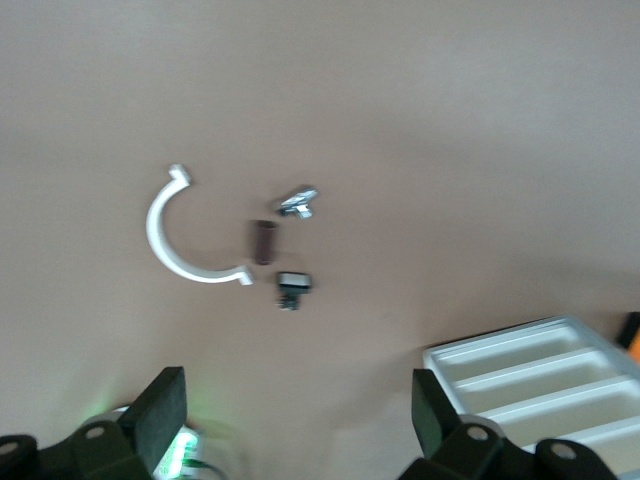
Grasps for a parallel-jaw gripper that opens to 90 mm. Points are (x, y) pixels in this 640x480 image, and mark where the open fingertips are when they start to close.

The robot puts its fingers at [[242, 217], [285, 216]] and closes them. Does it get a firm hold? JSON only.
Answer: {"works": false, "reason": "slips"}

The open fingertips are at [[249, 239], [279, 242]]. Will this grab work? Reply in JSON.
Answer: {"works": true}

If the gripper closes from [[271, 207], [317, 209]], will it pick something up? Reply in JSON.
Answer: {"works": true}

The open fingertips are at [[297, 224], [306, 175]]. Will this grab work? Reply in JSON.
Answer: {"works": true}

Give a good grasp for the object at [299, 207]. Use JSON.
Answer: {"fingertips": [[296, 218], [300, 183]]}

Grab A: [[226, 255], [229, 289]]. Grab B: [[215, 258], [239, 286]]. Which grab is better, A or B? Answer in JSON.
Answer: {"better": "B", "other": "off_balance"}

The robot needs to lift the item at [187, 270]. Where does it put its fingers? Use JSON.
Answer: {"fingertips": [[166, 269], [197, 257]]}

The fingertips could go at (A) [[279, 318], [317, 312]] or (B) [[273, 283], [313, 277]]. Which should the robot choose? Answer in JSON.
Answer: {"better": "B", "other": "misses"}

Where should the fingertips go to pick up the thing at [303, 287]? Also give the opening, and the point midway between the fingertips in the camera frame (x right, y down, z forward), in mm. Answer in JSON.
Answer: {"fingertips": [[268, 287], [319, 283]], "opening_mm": 81, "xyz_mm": [-45, 65, 613]}

